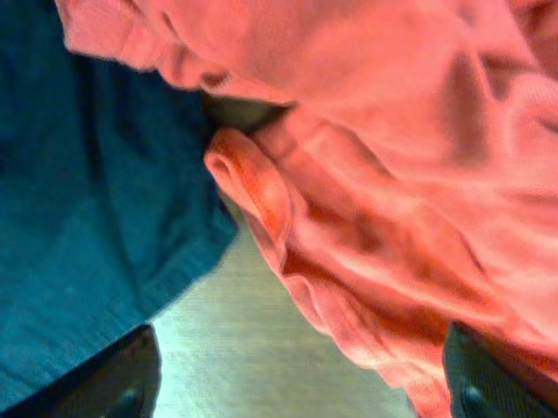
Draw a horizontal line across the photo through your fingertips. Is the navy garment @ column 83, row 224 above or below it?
Above.
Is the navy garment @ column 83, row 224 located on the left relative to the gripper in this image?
Yes.
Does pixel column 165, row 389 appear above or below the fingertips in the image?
Below.
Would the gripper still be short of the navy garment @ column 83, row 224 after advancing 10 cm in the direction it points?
No.
